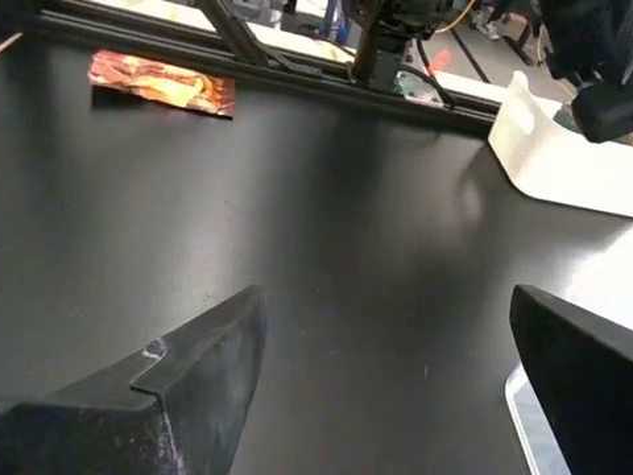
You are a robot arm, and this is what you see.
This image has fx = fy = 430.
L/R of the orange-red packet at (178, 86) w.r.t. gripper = left
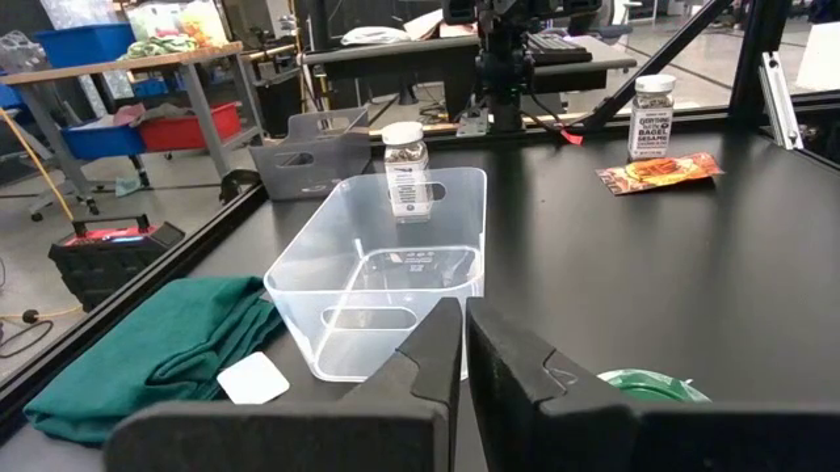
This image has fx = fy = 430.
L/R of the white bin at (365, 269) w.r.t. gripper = left
